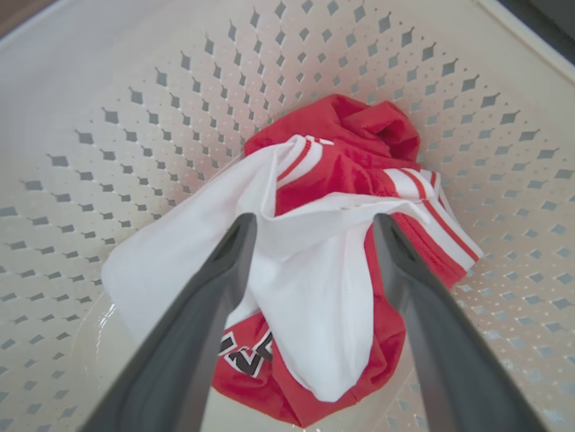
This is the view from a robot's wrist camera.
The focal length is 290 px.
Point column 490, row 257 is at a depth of 16.0 cm.
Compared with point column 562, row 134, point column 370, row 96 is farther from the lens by 5.8 cm.
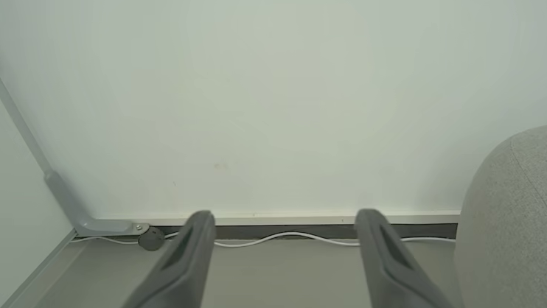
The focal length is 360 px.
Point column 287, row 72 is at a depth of 60.7 cm.
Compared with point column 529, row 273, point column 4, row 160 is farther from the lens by 38.9 cm.
